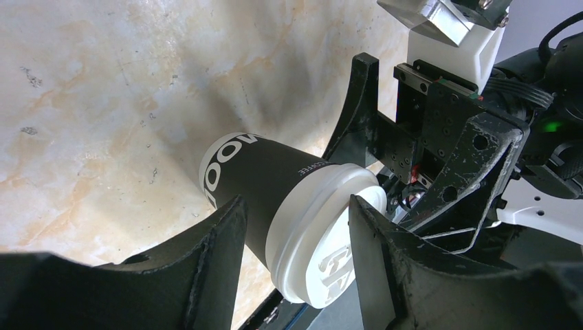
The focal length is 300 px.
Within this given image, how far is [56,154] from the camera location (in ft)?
0.51

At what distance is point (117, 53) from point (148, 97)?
0.093ft

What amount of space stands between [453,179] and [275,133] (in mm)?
151

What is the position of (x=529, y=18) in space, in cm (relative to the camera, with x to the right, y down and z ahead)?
(43.1, -27.1, 54.3)

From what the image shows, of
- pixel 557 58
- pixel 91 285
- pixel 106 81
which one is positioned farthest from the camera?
pixel 557 58

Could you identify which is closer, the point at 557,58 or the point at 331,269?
the point at 331,269

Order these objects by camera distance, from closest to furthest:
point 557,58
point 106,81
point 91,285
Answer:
point 91,285
point 106,81
point 557,58

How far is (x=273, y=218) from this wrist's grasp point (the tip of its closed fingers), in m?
0.01

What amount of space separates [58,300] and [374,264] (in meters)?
0.08

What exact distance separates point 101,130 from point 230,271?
0.12 metres

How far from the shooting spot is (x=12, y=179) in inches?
5.75

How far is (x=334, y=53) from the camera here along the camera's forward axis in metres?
0.28

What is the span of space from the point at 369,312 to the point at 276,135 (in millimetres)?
185

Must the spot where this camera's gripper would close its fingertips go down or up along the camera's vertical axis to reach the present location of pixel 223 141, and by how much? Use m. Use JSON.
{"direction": "up", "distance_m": 0.036}

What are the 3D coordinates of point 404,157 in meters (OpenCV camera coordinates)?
(0.084, -0.006, 0.231)

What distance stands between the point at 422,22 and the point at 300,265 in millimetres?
140

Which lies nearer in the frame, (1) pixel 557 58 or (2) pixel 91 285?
(2) pixel 91 285

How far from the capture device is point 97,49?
15.0cm

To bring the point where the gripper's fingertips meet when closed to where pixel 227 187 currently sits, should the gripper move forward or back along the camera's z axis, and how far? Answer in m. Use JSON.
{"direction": "forward", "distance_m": 0.037}

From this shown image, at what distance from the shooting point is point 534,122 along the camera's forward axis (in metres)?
0.20

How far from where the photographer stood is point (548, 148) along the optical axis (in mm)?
214

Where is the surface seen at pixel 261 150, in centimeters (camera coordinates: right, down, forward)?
(-2.2, -0.9, 19.0)

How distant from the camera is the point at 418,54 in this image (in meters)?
0.19

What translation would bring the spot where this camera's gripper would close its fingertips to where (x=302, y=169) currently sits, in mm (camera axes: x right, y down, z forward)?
(3, -17, 12)

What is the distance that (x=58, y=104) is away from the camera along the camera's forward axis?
148 mm

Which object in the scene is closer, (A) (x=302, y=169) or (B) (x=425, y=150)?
(A) (x=302, y=169)

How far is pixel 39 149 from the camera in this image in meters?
0.15
